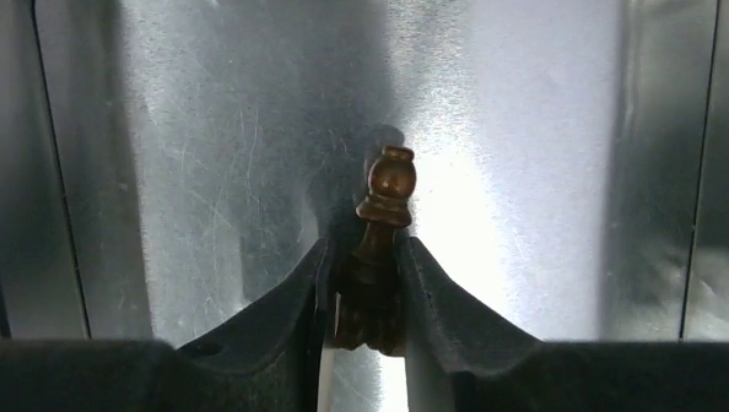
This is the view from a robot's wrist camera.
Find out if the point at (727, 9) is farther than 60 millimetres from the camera yes
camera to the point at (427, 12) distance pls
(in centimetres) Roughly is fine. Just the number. 14
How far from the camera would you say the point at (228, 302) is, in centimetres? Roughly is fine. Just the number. 16
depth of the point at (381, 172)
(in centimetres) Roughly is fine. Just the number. 14
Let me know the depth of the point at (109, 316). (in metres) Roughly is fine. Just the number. 0.15
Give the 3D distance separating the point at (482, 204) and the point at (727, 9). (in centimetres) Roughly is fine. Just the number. 8
